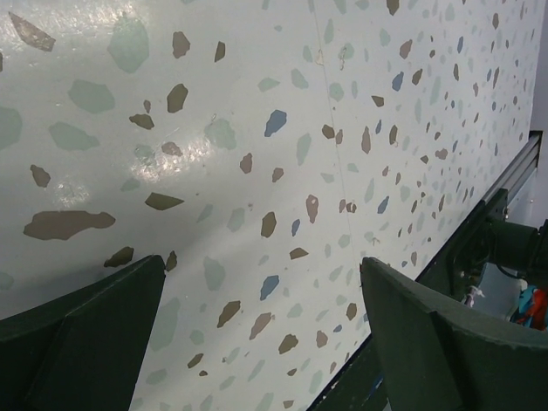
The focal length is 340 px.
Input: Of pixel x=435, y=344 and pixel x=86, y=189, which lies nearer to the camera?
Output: pixel x=435, y=344
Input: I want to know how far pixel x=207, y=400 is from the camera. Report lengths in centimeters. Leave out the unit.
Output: 20.5
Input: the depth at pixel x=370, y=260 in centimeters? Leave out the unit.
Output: 13.6
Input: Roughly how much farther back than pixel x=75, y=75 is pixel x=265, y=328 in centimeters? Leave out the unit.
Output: 10.0
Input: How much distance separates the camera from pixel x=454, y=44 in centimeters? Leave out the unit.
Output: 32.3
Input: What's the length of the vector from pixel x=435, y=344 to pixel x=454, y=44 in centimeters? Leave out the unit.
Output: 33.7
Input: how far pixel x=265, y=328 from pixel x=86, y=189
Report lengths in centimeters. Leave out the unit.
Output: 14.4
